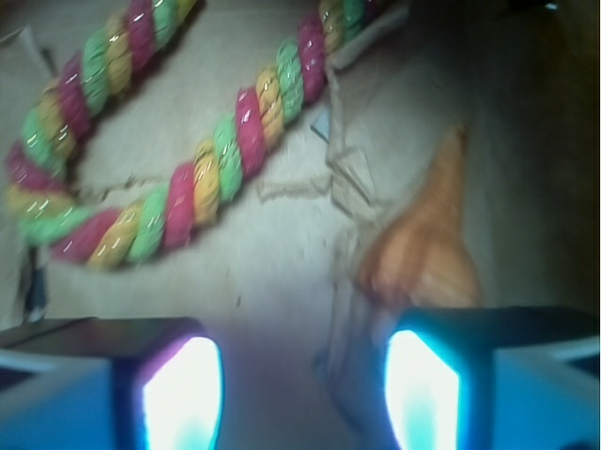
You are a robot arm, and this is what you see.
What distance is the spot at (302, 235) from the camera at (cm)? Tell me briefly.

Maybe 10.4 cm.

The spot at (475, 267) is how far from the camera (cm)? Tell me briefly.

About 10.0 cm from the camera.

Along the viewing direction, how far away is the spot at (231, 412) (cm)? Tell me briefly.

Close to 10.0 cm.

Give the 3D distance separating the spot at (588, 112) and the spot at (302, 235). Use cm. Tell me briefly.

About 9.5 cm apart.

Tell me the distance from the viewpoint to the spot at (240, 337). Use cm. Tell me briefly.

Looks like 10.2 cm.

Camera-to-spot at (588, 112) range (cm)? Tell me briefly.

8.1 cm or so.

how far away is the spot at (489, 230) from the camera in this shot
Use cm. Tell me briefly.

Estimated at 10.0 cm.

